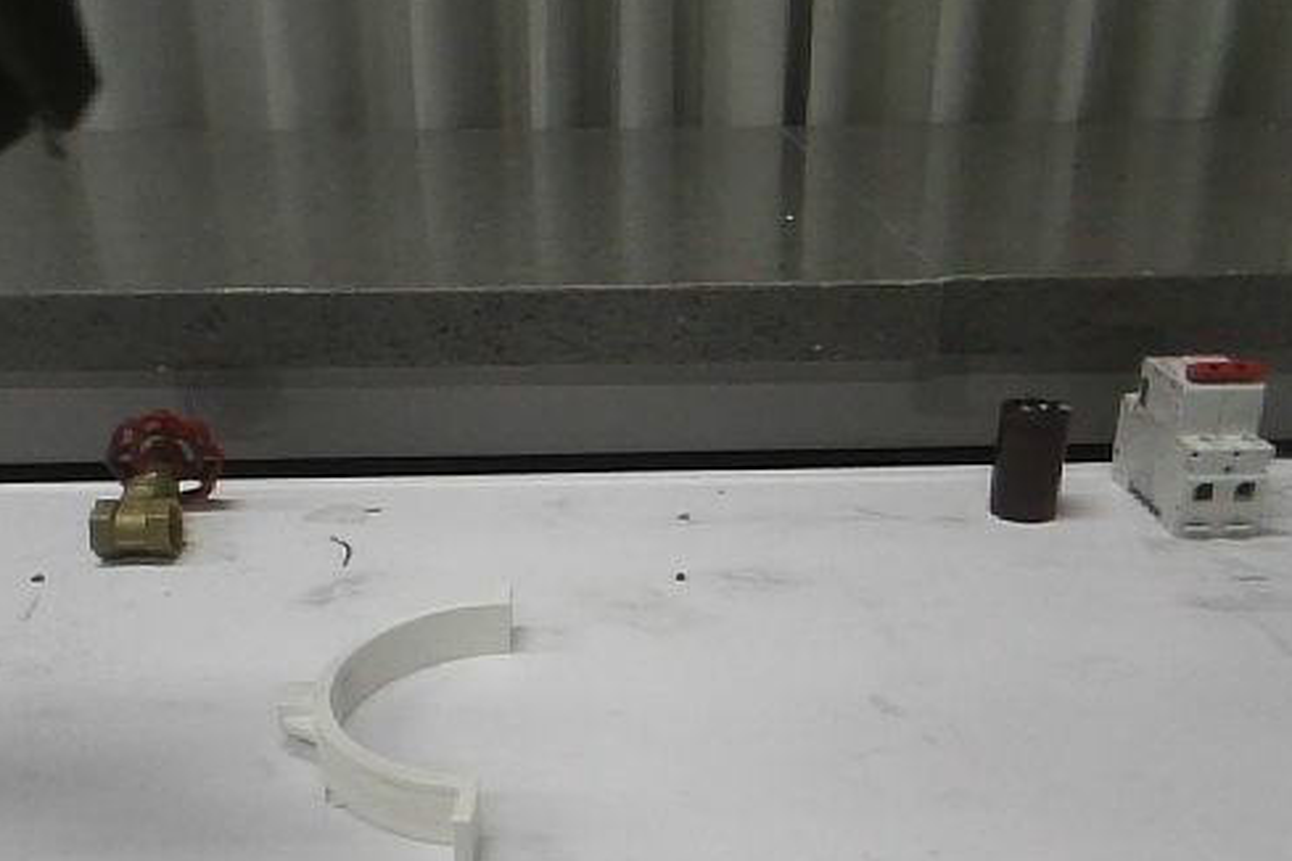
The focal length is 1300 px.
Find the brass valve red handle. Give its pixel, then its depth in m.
(162, 458), 0.598 m
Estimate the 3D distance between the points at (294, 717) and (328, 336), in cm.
25.8
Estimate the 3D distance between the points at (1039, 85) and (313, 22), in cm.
68.8
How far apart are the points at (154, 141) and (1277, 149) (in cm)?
108.5
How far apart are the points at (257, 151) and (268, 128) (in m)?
0.038
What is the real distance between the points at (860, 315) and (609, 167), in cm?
73.1
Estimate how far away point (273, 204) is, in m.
1.296
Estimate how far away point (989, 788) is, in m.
0.408
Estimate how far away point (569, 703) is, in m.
0.460
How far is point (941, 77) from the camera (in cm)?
119.9
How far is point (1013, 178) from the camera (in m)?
1.295
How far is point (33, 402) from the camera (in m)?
0.656
